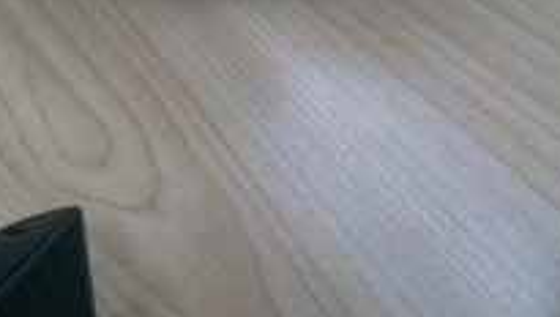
Input: Could you estimate how far the point at x=200, y=28 is from the camera, in millimetres? Return JSON.
Output: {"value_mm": 132}
Input: Quick one: depth of the point at x=263, y=118, in millimetres? Return JSON.
Output: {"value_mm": 119}
Input: the depth at the point at x=105, y=252, in millimetres? Return JSON.
Output: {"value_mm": 105}
Input: Quick one: depth of the point at x=416, y=23, in millimetres? Return JSON.
Output: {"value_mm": 131}
Input: depth of the point at x=547, y=312
Measure in millimetres. Return JSON.
Output: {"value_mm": 97}
Input: How far away does the point at x=315, y=310 sit from the point where this was shot, in millimetres? Return JSON.
Output: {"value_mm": 99}
